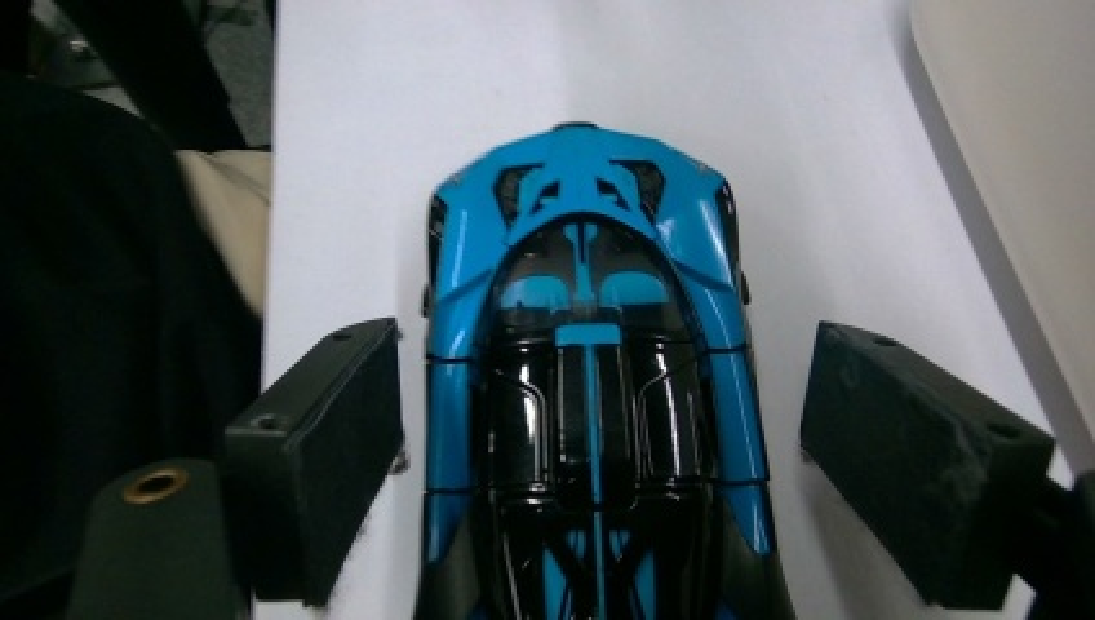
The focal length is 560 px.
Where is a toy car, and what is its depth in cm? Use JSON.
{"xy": [597, 515], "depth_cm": 7.4}
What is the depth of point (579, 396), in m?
0.08
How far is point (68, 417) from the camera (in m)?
0.18
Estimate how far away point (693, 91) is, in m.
0.16
